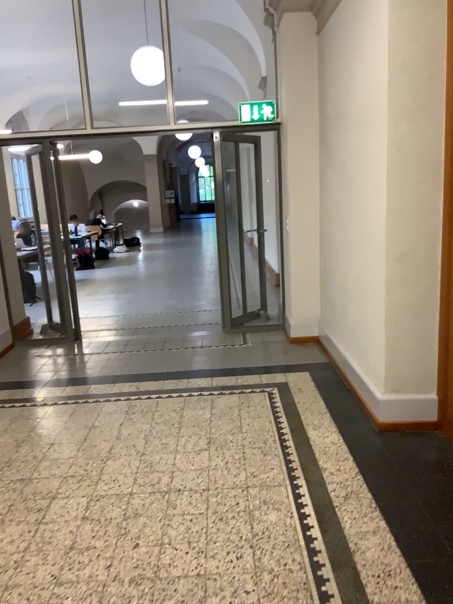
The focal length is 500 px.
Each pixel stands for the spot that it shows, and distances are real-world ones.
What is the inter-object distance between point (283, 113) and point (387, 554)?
3.85m

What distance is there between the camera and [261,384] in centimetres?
399

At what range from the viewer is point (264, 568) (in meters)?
2.03

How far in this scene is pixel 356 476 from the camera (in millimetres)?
2619

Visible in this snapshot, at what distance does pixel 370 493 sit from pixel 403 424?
76 cm

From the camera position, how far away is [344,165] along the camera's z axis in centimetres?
383

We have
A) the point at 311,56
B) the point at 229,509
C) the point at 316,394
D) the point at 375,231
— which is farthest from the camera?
the point at 311,56

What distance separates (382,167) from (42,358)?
3.58m

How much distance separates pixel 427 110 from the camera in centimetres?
276

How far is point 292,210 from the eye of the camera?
482 centimetres

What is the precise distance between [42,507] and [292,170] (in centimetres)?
352

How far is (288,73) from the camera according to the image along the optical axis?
4.64 m

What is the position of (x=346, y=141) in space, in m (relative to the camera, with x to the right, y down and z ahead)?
(0.90, -1.13, 3.72)

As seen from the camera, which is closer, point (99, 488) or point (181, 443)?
point (99, 488)

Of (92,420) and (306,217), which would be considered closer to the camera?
(92,420)

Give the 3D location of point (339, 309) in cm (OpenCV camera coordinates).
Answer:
(98, 12, 432)

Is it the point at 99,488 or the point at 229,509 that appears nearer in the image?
the point at 229,509

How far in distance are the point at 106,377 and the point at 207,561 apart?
2.43 metres

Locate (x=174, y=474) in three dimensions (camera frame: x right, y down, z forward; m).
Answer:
(-0.28, 0.98, 2.76)

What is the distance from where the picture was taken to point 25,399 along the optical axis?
3.94 m

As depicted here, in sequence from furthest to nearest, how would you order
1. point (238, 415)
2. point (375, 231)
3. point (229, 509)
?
point (238, 415), point (375, 231), point (229, 509)

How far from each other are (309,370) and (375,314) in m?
1.22

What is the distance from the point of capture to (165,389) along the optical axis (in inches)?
157
